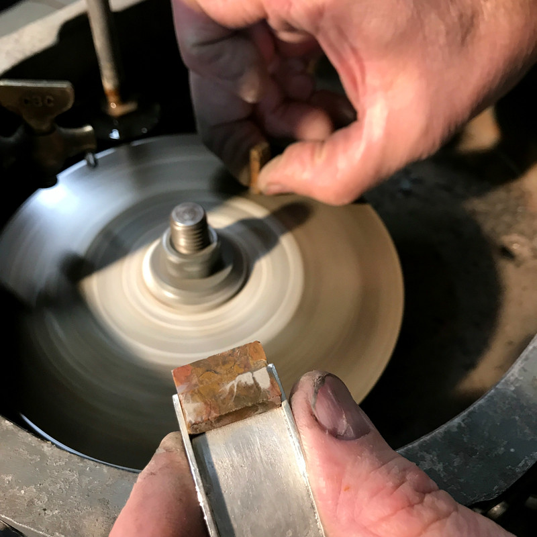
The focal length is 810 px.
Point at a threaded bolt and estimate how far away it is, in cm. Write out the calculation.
Location: (189, 228)
Opposite edges: (186, 201), (192, 253)
Size in the image = √((192 - 186)² + (253 - 201)²) = 52 px
True size ≈ 2.0 cm
Distance from the camera = focal length · true size / size in the image = 810 · 2.0 / 52 = 31.2 cm
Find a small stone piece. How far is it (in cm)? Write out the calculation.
Location: (226, 388)
Opposite edges: (180, 404), (270, 372)
Size in the image = √((270 - 180)² + (404 - 372)²) = 96 px
True size ≈ 2.4 cm
Distance from the camera = focal length · true size / size in the image = 810 · 2.4 / 96 = 20.2 cm
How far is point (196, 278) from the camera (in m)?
0.33
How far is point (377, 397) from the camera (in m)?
0.34
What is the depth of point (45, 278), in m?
0.34
